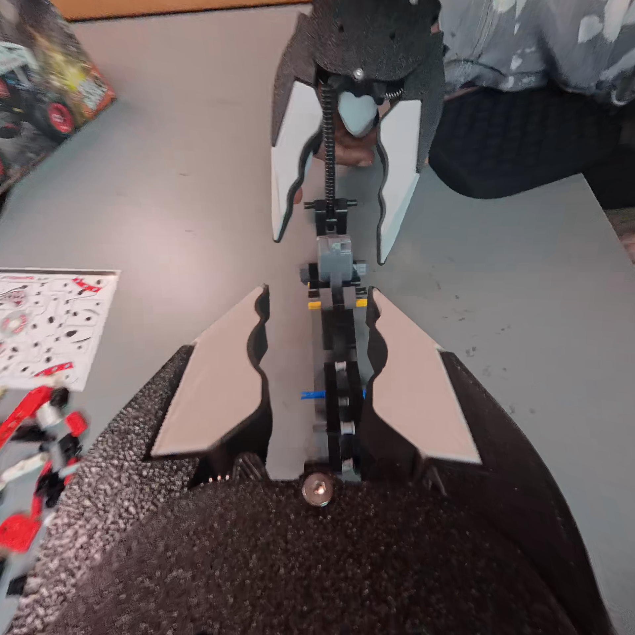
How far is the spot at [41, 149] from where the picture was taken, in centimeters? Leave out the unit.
28.4
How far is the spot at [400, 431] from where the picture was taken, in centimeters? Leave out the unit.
6.6
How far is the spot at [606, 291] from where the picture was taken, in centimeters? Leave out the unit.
21.8
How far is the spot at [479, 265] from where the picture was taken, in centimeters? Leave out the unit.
23.1
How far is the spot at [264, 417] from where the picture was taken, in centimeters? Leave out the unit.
7.2
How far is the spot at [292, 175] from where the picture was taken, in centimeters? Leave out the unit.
19.0
